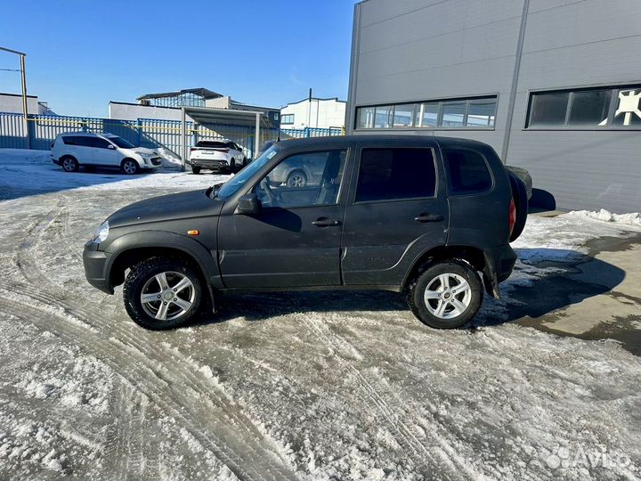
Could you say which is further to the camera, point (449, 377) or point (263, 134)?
point (263, 134)

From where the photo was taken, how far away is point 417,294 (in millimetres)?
4195

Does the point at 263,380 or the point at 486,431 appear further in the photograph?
the point at 263,380

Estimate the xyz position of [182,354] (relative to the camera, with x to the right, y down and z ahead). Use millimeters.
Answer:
(-1164, 962, 3635)

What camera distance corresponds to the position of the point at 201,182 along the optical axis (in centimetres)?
1780

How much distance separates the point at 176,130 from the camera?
2675 cm

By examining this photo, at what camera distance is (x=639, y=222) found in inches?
401

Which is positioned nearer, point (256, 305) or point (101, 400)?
point (101, 400)

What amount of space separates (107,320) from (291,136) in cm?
2592

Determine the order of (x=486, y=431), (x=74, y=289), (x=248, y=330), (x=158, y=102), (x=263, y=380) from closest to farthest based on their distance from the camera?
(x=486, y=431) → (x=263, y=380) → (x=248, y=330) → (x=74, y=289) → (x=158, y=102)

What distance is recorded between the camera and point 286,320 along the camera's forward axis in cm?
439

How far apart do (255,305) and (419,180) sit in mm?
2204

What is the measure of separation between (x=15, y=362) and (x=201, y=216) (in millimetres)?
1848

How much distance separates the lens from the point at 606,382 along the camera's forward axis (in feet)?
11.2

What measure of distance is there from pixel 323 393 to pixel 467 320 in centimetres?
183

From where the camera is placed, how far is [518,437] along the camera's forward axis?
2732mm

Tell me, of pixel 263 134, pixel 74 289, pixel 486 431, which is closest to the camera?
pixel 486 431

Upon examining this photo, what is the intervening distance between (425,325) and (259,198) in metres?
2.08

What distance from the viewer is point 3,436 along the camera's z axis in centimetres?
259

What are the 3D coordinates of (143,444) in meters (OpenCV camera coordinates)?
(-1.06, 1.22, 2.60)

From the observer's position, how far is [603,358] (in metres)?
3.79

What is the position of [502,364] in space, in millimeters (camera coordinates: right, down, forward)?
(1528, 1043, 3629)

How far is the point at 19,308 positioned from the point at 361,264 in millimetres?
3540
